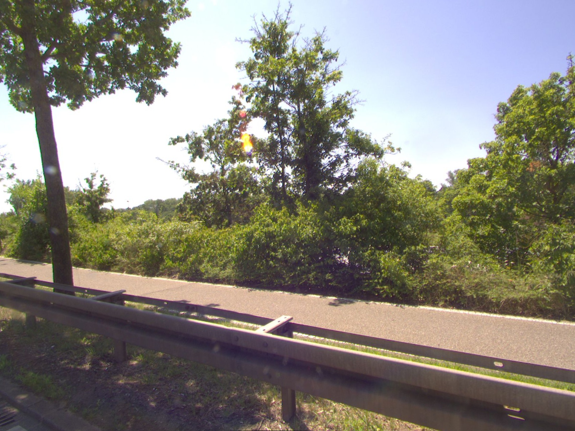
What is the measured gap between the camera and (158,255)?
881cm

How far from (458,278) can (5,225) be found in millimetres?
22617

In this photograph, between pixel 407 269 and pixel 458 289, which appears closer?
pixel 458 289

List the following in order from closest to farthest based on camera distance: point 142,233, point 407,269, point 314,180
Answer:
point 407,269 < point 314,180 < point 142,233

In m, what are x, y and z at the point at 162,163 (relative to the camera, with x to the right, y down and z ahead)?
(-5.87, -2.35, 16.22)

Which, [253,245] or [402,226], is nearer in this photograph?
[402,226]

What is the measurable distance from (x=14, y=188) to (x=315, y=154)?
1645 cm

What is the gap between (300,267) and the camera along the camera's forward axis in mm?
7235

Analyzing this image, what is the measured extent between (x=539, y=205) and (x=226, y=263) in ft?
22.1

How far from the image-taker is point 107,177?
2042 centimetres

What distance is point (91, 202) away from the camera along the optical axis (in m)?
19.3

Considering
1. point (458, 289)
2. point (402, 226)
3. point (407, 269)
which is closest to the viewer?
point (458, 289)

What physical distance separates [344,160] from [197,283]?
16.1 ft

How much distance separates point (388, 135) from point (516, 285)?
3.50m

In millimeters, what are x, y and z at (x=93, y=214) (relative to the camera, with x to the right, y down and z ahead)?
(-10737, -24, 19017)

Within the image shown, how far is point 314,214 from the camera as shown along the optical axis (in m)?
6.88

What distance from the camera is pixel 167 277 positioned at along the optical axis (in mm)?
8327

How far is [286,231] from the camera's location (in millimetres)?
7085

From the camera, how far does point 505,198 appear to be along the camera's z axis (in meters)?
8.04

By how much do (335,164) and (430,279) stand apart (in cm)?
462

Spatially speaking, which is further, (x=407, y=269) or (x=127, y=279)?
(x=127, y=279)

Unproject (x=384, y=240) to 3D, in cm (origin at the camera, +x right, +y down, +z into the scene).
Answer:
(175, 44, 653)

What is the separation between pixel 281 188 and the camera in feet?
34.0
